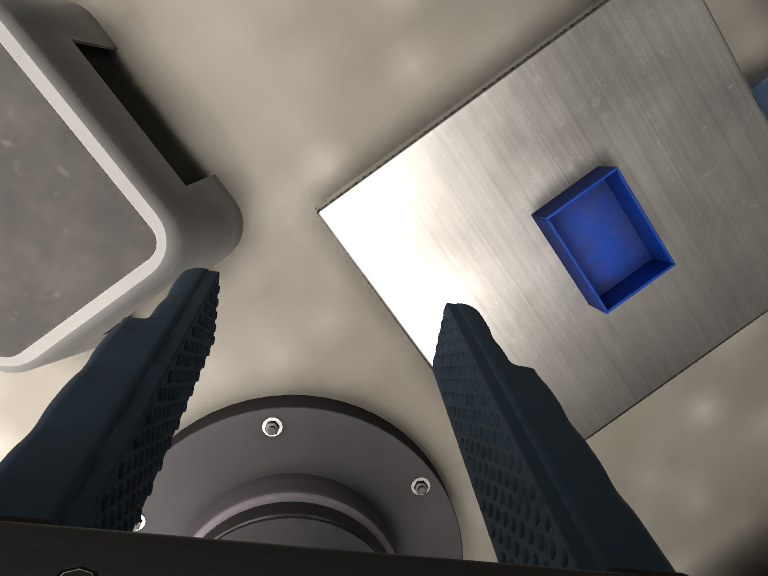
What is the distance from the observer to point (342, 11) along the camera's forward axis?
2.590 feet

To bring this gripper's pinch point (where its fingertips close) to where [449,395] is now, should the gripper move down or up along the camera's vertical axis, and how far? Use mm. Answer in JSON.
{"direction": "down", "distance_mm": 20}

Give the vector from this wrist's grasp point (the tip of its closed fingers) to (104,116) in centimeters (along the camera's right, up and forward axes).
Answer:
(-24.5, 17.2, 40.2)

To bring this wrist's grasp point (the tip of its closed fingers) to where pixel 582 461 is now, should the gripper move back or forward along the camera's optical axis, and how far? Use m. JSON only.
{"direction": "back", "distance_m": 0.081}

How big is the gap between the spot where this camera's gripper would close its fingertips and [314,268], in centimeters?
64.4

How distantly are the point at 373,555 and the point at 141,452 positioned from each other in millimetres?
60

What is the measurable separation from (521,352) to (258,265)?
1.157 feet

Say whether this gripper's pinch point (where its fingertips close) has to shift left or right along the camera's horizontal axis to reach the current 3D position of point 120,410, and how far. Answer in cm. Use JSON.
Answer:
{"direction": "left", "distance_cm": 2.9}

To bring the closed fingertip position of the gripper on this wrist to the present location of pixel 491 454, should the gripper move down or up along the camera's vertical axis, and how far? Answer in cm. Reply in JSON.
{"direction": "down", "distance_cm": 2.6}

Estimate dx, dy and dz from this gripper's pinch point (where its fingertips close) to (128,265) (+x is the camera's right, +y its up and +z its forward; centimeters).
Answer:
(-22.0, 3.2, 39.6)

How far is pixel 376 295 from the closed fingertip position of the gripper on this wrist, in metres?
0.579

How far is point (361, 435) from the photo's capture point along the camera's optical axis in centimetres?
84.9

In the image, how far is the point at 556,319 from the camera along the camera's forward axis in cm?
81.3

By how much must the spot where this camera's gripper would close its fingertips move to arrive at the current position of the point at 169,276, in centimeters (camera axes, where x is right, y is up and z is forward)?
(-19.8, 2.2, 44.4)

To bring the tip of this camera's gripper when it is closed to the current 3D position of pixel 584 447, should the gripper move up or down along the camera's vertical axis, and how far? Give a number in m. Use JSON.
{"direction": "down", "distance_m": 0.021}

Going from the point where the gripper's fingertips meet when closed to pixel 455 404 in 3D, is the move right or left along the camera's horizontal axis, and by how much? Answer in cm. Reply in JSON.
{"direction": "right", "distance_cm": 3.7}

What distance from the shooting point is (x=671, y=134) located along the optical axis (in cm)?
78.3

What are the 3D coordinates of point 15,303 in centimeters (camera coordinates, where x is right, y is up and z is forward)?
(-34.0, -1.4, 59.9)

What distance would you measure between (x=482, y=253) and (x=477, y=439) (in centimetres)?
64.2

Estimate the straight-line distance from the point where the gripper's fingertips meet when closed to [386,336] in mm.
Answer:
670
